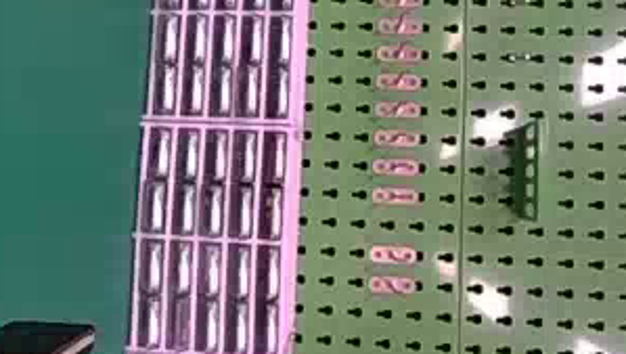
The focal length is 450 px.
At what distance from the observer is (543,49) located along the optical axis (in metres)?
0.77

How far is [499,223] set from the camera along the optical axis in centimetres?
76.3

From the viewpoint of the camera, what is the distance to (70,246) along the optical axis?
0.51 meters

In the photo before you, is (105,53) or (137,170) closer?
(105,53)

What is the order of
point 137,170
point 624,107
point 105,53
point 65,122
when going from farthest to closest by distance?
point 624,107 → point 137,170 → point 105,53 → point 65,122

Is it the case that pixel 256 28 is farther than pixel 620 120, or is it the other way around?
pixel 620 120

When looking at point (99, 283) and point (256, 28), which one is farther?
point (256, 28)

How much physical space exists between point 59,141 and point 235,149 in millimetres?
231

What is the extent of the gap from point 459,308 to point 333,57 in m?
0.48

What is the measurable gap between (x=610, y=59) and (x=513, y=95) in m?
0.18

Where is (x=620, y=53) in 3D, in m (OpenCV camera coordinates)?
(0.531, -0.213, 0.760)

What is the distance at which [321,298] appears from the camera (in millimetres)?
782

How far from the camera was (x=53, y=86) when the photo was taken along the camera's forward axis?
462 millimetres

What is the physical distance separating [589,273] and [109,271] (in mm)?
737

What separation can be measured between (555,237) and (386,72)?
40.0 cm

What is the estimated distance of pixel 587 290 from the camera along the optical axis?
2.444 feet

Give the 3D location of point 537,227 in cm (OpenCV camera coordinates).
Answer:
(37.5, 8.4, 75.7)

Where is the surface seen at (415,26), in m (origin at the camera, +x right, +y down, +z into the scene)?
(0.182, -0.268, 0.789)

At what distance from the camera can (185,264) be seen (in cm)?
64.4

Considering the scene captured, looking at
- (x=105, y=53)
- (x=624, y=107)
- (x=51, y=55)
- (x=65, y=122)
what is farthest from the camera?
(x=624, y=107)

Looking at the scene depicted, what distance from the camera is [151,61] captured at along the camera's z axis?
0.66 meters

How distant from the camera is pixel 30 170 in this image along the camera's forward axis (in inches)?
17.15

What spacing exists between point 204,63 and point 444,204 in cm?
45.3
